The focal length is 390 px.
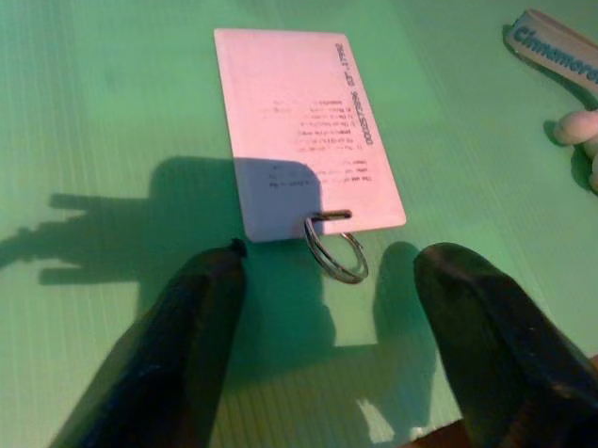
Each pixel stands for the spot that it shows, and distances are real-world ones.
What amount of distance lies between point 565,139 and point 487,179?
0.049 m

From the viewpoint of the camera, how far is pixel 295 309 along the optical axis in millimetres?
107

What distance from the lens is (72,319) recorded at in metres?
0.094

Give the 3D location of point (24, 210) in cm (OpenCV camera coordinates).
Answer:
(-7.2, -0.4, 10.1)

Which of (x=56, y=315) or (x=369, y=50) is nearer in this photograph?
(x=56, y=315)

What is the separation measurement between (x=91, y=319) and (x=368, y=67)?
0.416ft

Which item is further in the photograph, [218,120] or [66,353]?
[218,120]

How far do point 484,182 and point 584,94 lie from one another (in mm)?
90

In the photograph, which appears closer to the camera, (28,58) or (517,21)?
(28,58)

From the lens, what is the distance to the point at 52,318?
0.093 meters

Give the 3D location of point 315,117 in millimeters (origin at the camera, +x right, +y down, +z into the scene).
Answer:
(6, -35, 126)

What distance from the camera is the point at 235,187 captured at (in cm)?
11.6

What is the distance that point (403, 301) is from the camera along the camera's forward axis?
0.118 m

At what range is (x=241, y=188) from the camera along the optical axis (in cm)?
11.2

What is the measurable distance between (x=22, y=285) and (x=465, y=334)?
0.103 meters

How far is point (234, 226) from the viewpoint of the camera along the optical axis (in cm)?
11.2

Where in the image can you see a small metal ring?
(336,247)

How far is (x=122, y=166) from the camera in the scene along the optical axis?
0.112 metres
